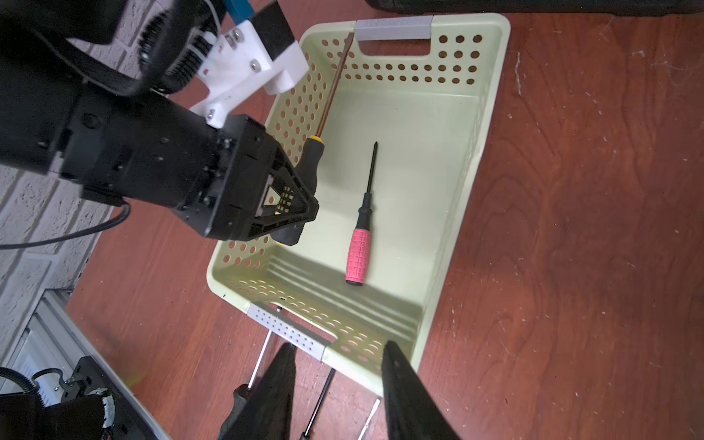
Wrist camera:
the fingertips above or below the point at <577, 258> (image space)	below
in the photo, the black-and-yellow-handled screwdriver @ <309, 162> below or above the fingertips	above
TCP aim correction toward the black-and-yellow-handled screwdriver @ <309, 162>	left by 3.0 cm, up by 3.3 cm
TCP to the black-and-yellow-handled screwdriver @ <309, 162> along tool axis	14.3 cm
